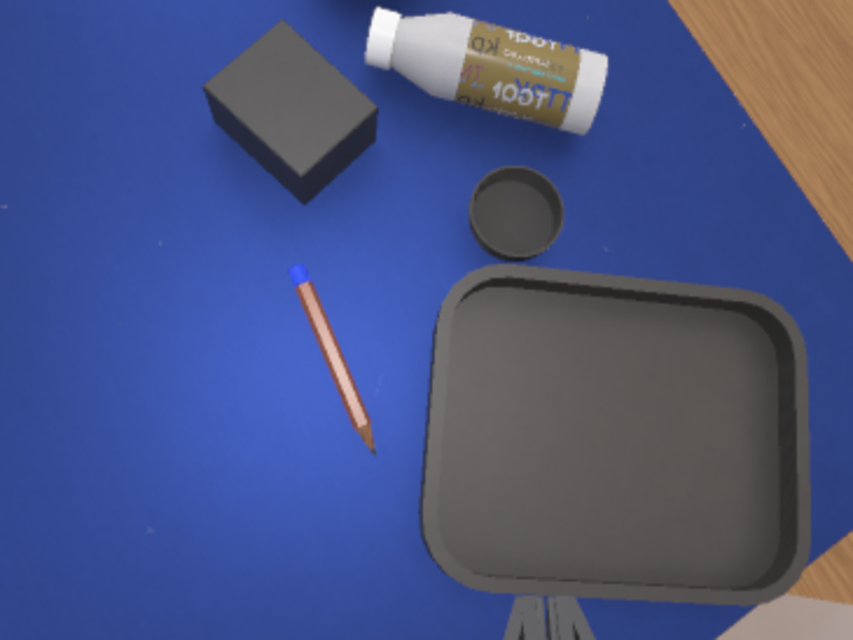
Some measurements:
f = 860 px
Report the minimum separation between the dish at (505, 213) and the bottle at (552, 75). 2.9 cm
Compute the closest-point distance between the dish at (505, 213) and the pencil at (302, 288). 8.9 cm
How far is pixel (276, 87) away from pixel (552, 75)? 14.4 cm
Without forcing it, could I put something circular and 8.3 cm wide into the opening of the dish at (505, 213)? nope
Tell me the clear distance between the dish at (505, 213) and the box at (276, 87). 6.2 cm
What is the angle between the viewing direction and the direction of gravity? 14 degrees
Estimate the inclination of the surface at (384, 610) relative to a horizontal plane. 0 degrees
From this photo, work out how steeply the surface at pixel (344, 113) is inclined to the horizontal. 1 degree
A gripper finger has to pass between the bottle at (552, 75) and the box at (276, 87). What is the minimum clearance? 2.2 cm
